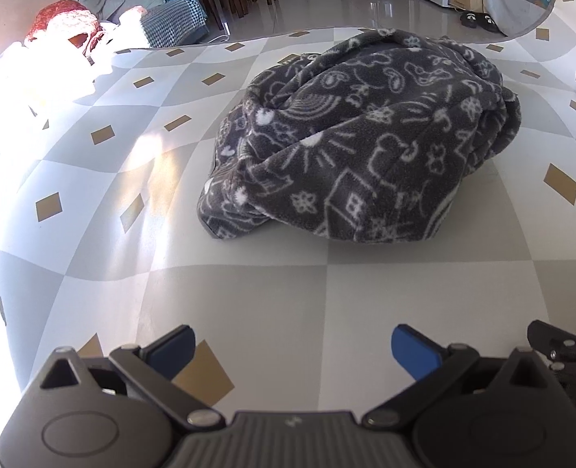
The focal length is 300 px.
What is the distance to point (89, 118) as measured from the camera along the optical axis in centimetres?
48.6

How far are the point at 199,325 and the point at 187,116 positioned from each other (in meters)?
0.38

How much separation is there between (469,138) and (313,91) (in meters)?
0.11

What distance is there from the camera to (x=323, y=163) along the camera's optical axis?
0.591 feet

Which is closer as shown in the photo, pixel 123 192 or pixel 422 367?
pixel 422 367

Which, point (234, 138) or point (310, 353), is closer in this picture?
point (310, 353)

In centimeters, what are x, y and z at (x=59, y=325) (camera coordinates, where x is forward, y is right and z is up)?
(27.1, -27.2, -10.1)

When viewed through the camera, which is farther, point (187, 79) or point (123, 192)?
point (187, 79)

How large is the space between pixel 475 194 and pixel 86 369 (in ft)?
0.96

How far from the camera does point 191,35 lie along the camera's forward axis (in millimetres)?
1495

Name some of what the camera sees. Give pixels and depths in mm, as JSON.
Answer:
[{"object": "dark grey fleece garment", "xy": [360, 140], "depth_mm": 166}, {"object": "checked table", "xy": [246, 294], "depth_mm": 218}]

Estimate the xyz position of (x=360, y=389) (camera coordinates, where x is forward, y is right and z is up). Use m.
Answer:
(0.161, 0.043, -0.093)

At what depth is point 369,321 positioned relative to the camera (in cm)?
18.8

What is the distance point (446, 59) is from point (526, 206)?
151 mm

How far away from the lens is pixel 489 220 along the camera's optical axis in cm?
21.5

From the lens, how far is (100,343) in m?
0.26

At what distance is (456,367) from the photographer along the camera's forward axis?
7.4cm

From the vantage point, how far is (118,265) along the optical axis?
0.31 m
